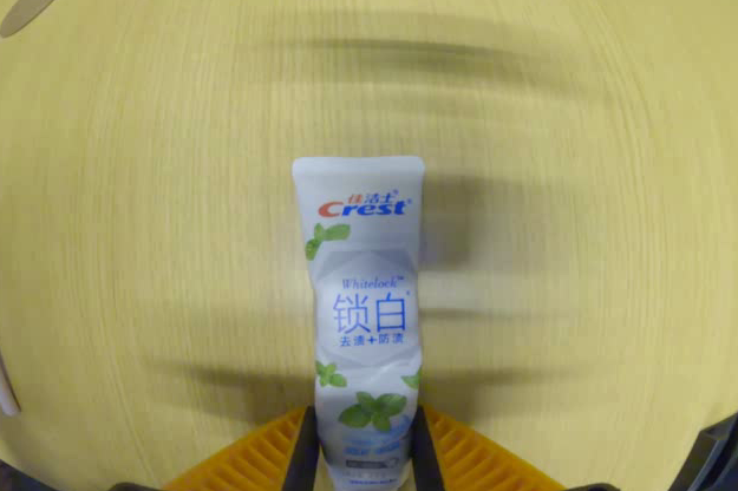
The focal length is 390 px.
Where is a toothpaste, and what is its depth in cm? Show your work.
Location: (358, 192)
Opposite edges: (315, 340), (419, 340)
Apparent size = 419 - 315 = 104 px
Actual size ≈ 3.2 cm
Distance from the camera = focal length × actual size / apparent size = 390 × 3.2 / 104 = 12.0 cm
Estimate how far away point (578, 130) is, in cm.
12.3
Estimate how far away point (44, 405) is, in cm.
14.3
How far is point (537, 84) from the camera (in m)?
0.123
